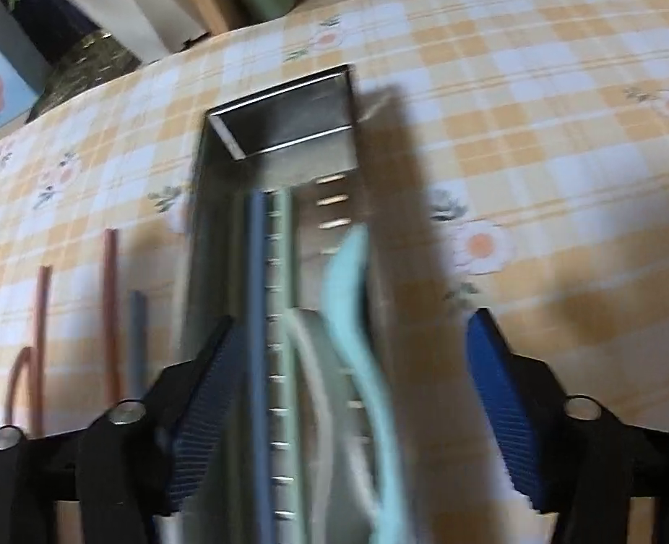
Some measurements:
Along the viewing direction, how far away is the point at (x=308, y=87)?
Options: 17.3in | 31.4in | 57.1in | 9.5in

9.5in

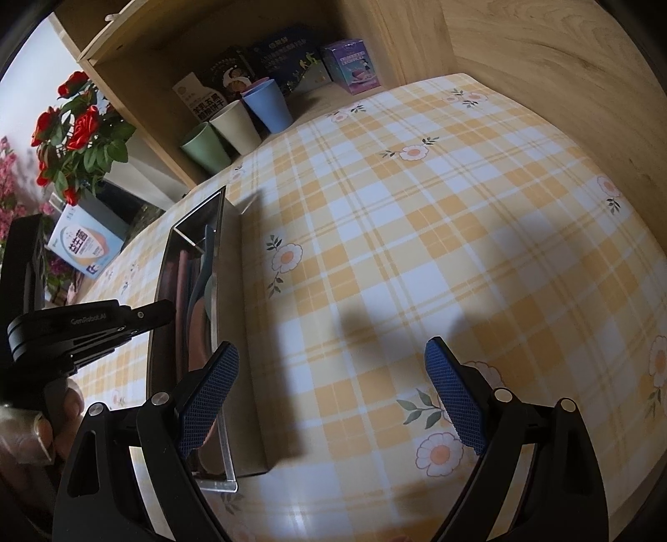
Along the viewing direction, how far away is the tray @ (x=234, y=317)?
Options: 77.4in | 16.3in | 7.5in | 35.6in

7.5in

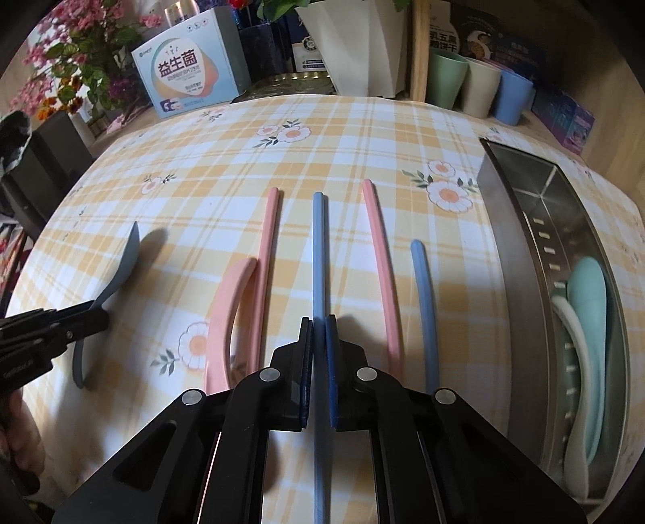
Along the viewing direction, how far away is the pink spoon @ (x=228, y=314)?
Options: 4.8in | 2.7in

4.8in

